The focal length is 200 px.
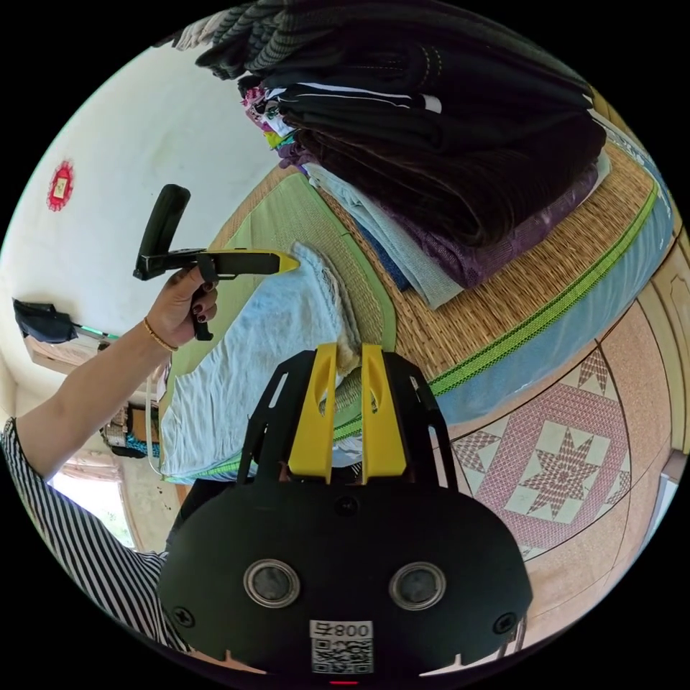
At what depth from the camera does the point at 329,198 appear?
0.944ft

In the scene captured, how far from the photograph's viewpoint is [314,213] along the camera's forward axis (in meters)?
0.295

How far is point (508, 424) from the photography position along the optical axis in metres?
0.444

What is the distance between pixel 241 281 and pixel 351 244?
0.294m

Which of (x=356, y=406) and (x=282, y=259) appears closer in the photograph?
(x=356, y=406)

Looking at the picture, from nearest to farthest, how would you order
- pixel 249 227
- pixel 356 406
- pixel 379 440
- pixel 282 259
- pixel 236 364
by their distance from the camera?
pixel 379 440 → pixel 356 406 → pixel 282 259 → pixel 236 364 → pixel 249 227

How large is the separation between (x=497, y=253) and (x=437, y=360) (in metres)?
0.086

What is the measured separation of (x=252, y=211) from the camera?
0.500m

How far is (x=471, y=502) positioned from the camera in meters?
0.043

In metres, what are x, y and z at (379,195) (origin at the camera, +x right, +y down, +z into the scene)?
(0.024, -0.117, 0.124)

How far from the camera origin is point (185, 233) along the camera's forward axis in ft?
1.989

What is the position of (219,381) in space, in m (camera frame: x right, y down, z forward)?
(-0.244, 0.058, 0.337)

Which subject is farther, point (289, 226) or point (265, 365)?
point (289, 226)

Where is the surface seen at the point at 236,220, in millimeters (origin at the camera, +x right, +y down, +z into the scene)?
(-412, -482, 585)

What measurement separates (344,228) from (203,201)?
77.4 cm

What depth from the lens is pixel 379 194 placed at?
0.404 feet

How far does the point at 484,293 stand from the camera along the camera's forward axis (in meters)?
0.131

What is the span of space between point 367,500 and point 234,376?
323 mm

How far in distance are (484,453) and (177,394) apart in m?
0.976

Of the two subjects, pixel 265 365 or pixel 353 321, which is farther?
pixel 265 365

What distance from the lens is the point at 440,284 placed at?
0.418ft

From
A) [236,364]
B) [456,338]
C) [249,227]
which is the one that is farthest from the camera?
[249,227]

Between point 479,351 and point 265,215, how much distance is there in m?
0.551
